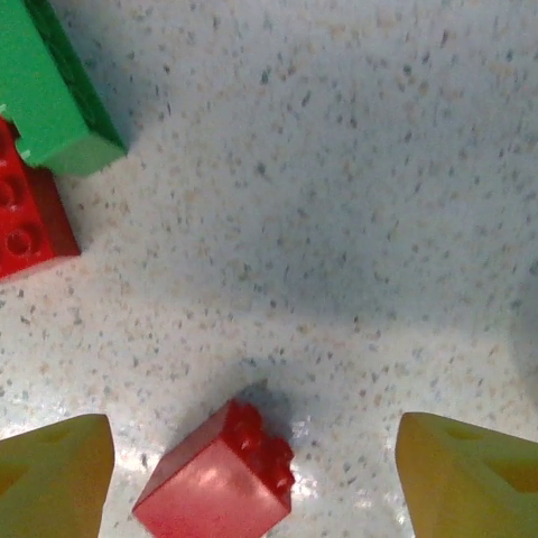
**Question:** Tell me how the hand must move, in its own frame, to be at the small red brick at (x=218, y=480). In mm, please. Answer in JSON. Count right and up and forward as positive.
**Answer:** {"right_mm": -10, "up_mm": -40, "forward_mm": 21}

